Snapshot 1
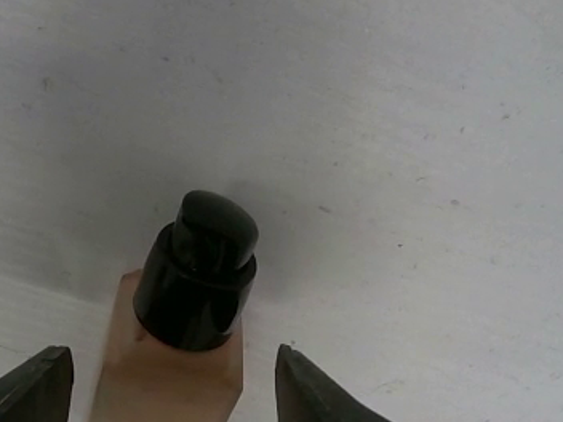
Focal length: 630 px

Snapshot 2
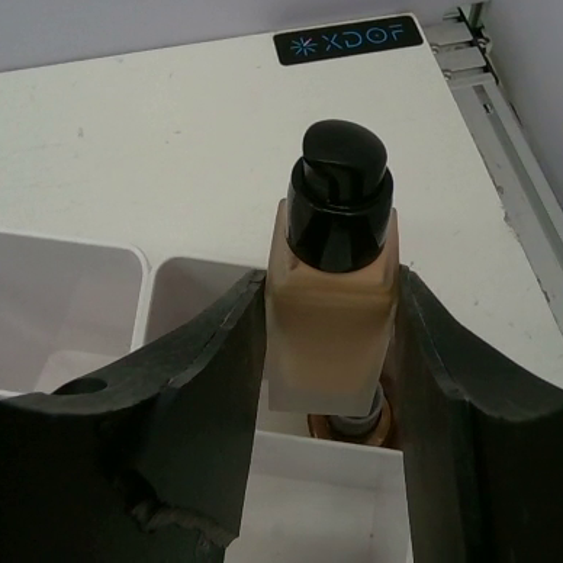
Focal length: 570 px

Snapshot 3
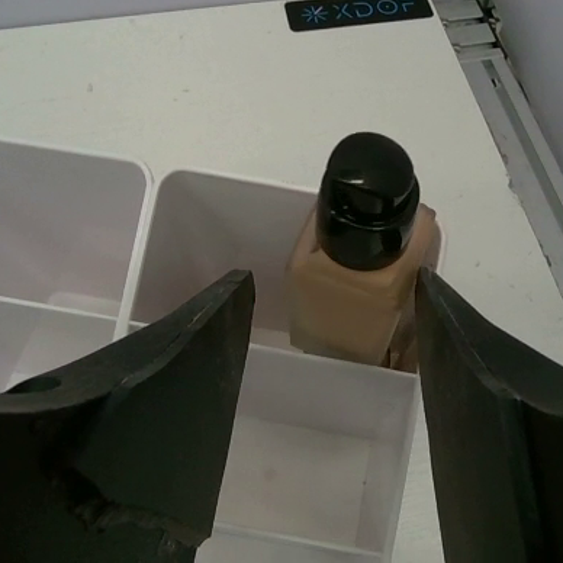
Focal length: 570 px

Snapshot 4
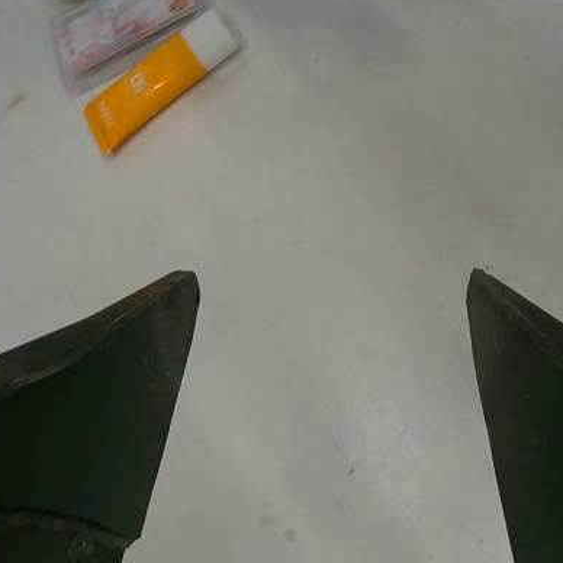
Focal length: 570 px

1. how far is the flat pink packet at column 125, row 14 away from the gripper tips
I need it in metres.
The flat pink packet at column 125, row 14 is 0.334 m away.
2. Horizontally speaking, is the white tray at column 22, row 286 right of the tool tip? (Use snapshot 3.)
no
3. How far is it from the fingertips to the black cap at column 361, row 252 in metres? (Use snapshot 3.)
0.023 m from the fingertips.
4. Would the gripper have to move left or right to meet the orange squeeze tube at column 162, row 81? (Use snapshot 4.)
I'd say left.
